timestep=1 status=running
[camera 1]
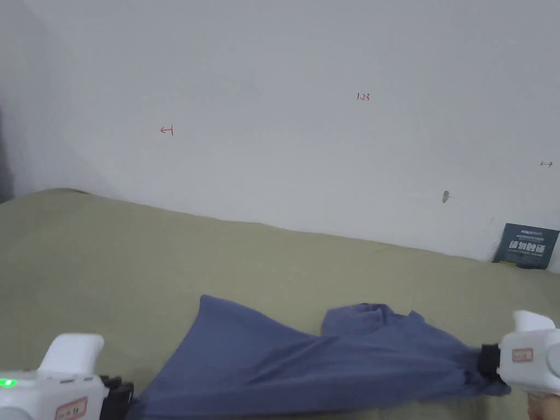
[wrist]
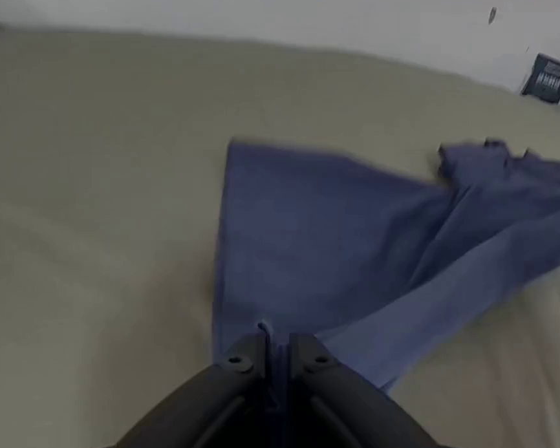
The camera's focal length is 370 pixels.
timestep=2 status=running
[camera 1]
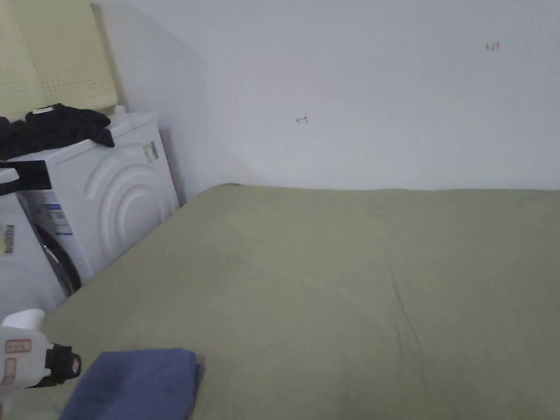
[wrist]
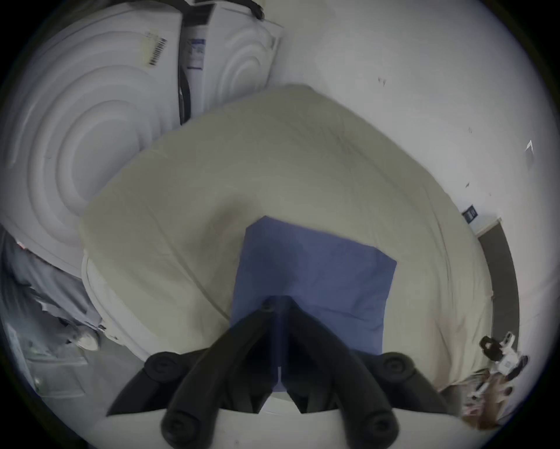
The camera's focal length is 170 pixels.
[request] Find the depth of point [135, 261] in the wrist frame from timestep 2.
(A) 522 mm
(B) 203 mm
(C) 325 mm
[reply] B
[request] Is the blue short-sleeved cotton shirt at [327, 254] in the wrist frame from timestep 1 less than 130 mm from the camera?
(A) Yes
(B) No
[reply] B
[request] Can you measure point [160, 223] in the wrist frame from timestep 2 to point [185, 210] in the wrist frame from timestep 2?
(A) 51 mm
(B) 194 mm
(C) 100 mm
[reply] A
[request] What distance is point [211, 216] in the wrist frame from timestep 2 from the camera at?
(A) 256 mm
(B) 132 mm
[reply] A
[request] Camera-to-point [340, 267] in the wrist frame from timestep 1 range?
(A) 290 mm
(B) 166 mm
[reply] A
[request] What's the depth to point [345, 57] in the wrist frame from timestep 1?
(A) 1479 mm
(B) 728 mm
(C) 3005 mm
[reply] B
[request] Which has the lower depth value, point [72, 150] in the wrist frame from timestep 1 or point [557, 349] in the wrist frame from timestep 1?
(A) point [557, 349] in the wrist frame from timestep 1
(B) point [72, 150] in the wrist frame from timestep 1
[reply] A
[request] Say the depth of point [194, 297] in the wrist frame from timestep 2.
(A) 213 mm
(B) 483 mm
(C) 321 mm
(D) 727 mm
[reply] A
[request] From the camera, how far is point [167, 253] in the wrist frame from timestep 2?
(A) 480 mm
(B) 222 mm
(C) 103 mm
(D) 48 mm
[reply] B
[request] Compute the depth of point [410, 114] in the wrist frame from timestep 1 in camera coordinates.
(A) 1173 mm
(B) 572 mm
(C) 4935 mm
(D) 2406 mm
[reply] B
